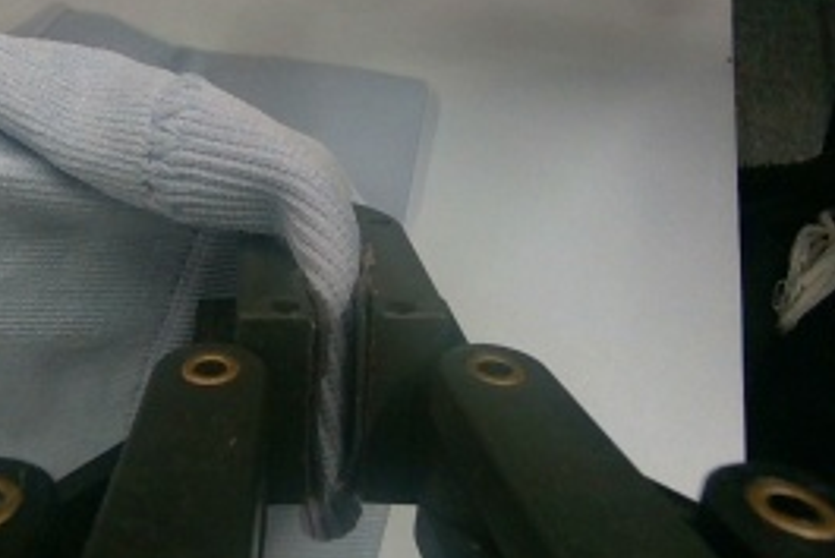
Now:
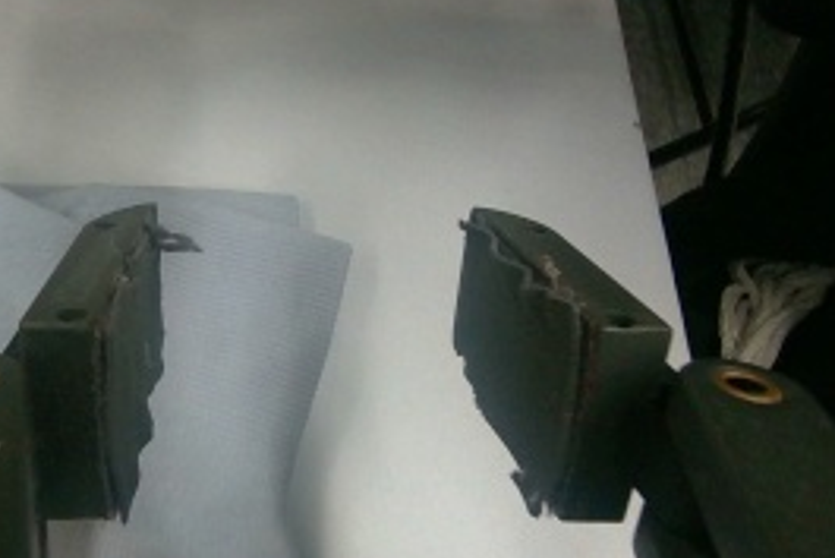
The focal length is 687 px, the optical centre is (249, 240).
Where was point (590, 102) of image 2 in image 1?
[694, 39]
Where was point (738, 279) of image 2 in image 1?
[823, 222]
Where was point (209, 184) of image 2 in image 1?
[357, 70]
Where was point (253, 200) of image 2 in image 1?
[391, 84]
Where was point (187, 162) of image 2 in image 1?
[342, 52]
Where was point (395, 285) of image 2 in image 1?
[497, 160]
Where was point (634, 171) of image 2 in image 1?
[723, 98]
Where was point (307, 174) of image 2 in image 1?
[437, 71]
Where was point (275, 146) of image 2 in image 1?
[414, 48]
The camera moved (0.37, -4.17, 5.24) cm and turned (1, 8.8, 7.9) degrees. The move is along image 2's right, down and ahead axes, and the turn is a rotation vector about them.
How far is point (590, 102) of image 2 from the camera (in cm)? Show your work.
Match in image 1: (694, 39)
Lens distortion: small
Corrected for the turn = (694, 39) rotated by (-1, -8.8, -7.9) degrees = (528, 20)
Disparity in y = 20 - 102 = -82 px
Pixels from centre = 20 - 240 = -220 px
Depth = (focal length * move down - pixels from centre * move ahead) / disparity = (687 * (-4.17) - (-220) * 5.24) / (-82) = (-2864.79 - (-1152.8)) / (-82) = -1711.99 / (-82) = 20.9 cm
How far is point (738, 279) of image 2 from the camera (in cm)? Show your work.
Match in image 1: (823, 222)
Lens distortion: small
Corrected for the turn = (823, 222) rotated by (-1, -8.8, -7.9) degrees = (657, 172)
Disparity in y = 172 - 279 = -107 px
Pixels from centre = 172 - 240 = -68 px
Depth = (focal length * move down - pixels from centre * move ahead) / disparity = (687 * (-4.17) - (-68) * 5.24) / (-107) = (-2864.79 - (-356.32)) / (-107) = -2508.47 / (-107) = 23.4 cm
